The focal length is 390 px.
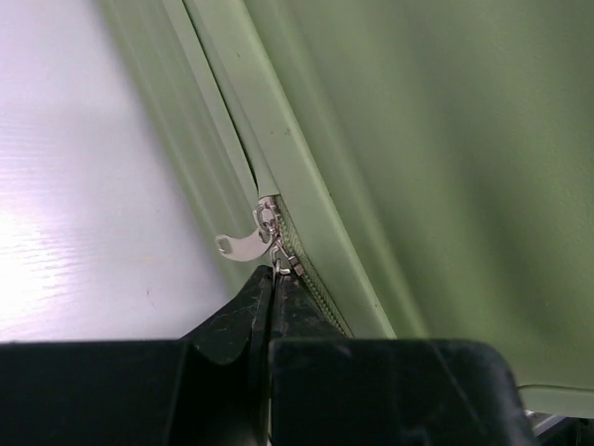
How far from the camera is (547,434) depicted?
397mm

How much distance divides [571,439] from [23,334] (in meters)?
0.513

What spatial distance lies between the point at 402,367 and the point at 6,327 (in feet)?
0.761

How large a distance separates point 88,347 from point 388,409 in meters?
0.026

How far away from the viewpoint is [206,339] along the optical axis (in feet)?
0.257

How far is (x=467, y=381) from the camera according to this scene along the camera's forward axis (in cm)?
3.1

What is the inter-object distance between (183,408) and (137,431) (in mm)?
10

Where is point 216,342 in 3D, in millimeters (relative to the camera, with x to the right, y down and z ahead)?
(-16, 24, 76)

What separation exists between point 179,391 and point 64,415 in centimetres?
1.1

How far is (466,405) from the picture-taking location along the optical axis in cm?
3.0

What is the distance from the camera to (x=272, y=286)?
0.396 ft

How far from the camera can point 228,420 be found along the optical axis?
57mm

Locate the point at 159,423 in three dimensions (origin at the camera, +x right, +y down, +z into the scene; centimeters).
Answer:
(-1.2, 1.7, 3.2)

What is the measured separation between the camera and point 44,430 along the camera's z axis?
28mm

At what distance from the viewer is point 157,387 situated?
0.032 m

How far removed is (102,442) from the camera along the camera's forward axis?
0.028 m

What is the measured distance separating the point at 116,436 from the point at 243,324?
61 millimetres

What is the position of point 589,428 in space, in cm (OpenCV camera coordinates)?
(30.9, 21.7, 40.1)
